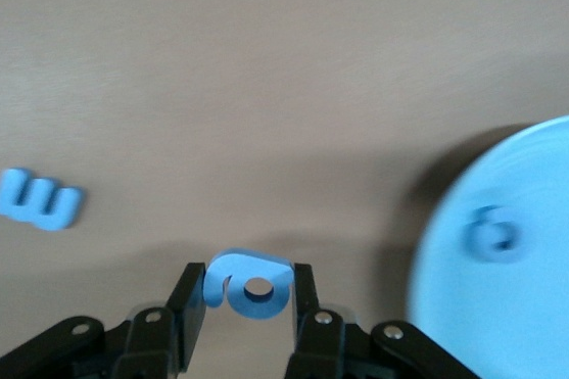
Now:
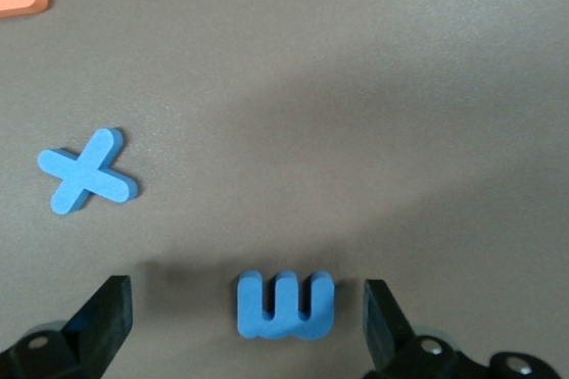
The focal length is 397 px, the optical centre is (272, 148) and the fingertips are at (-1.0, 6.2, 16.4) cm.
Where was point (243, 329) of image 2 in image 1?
out of view
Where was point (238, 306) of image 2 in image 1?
out of view
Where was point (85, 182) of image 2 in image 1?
out of view
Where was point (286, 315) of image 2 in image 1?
[30, 206]
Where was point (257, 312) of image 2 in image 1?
[9, 197]
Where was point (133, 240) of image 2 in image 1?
out of view
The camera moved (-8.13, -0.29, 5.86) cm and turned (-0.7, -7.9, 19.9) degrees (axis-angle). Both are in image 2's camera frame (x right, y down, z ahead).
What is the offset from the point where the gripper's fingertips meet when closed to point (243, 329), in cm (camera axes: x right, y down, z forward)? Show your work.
In image 1: out of view, so can't triangulate
Depth ≈ 15.0 cm
Right of the camera = (x − centre x) × depth / focal length = (243 − 272) × 15.0 / 397 = -1.1 cm
Down from the camera = (y − centre y) × depth / focal length = (329 − 148) × 15.0 / 397 = 6.8 cm
Offset = (right, down, depth) − fingertips = (-1.1, 6.8, 15.0) − (-1.0, 6.2, 16.4) = (-0.1, 0.6, -1.4) cm
Between the fingers? yes
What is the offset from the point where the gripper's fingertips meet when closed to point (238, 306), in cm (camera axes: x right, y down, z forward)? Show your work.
In image 1: out of view, so can't triangulate
Depth ≈ 15.0 cm
Right of the camera = (x − centre x) × depth / focal length = (238 − 272) × 15.0 / 397 = -1.3 cm
Down from the camera = (y − centre y) × depth / focal length = (306 − 148) × 15.0 / 397 = 6.0 cm
Offset = (right, down, depth) − fingertips = (-1.3, 6.0, 15.0) − (-1.0, 6.2, 16.4) = (-0.3, -0.2, -1.4) cm
Between the fingers? yes
